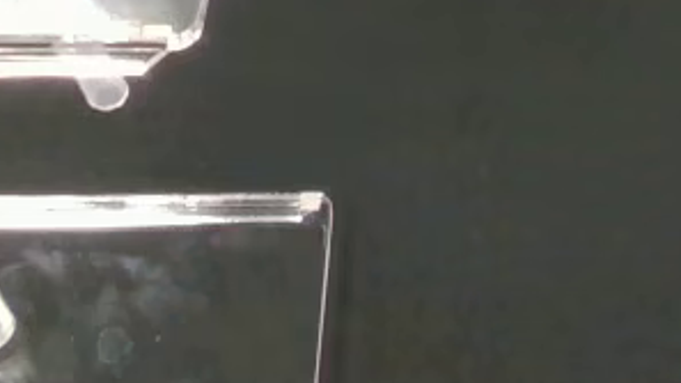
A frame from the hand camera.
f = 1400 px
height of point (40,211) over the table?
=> 0.000 meters
